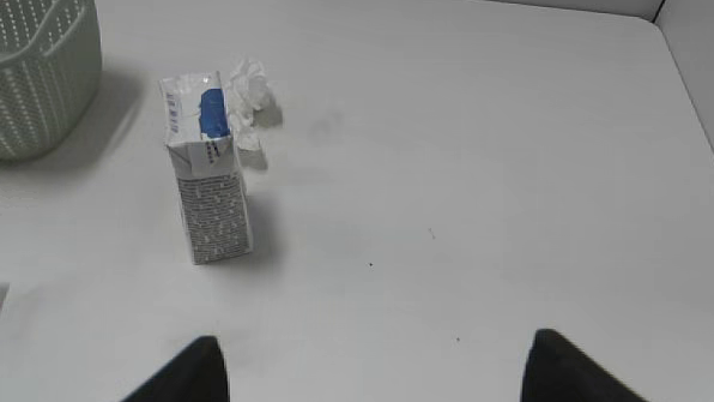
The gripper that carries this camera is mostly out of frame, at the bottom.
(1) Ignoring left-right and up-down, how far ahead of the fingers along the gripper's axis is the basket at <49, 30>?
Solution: About 12.8 in along the axis.
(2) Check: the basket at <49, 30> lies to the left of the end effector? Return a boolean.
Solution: true
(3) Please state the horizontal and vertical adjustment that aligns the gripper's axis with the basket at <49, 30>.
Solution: The gripper should go 8.3 in left and 1.9 in up.
